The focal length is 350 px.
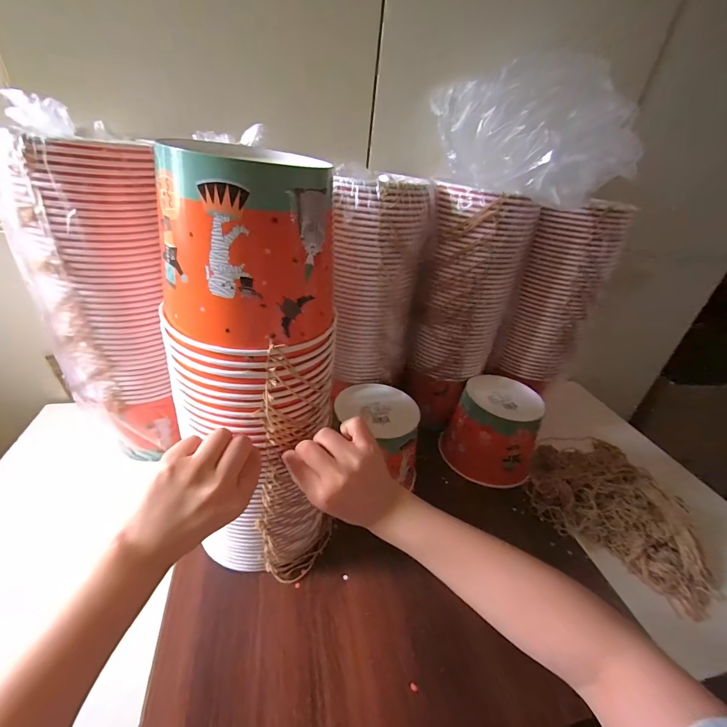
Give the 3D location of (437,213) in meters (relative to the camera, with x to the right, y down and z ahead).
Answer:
(0.108, -0.221, 0.518)

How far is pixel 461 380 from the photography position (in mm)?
625

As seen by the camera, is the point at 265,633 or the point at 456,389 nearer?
the point at 265,633

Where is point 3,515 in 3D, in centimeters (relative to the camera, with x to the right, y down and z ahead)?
(-50.4, 21.3, 49.3)

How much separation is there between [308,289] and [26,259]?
347 mm

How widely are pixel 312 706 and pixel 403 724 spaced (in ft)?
0.297

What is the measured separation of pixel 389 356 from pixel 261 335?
323 millimetres

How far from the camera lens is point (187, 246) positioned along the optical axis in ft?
0.833

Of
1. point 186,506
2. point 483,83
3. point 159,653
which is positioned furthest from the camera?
point 483,83

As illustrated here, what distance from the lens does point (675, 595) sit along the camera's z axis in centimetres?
48.0

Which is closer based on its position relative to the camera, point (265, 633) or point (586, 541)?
point (265, 633)

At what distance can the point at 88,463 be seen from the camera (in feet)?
2.019

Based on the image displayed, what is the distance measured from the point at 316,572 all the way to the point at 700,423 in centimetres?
90.6

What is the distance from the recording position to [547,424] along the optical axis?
1.048m

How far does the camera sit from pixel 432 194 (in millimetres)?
477

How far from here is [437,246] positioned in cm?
53.8

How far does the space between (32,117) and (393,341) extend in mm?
487

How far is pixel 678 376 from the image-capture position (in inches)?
28.99

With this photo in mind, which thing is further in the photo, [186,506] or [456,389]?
[456,389]

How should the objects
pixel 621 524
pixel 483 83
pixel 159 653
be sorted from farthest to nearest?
pixel 621 524
pixel 483 83
pixel 159 653

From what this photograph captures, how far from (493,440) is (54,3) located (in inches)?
33.31

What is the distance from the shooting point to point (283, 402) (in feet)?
1.026

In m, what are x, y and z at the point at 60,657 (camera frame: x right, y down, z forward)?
(-0.171, 0.166, 0.199)
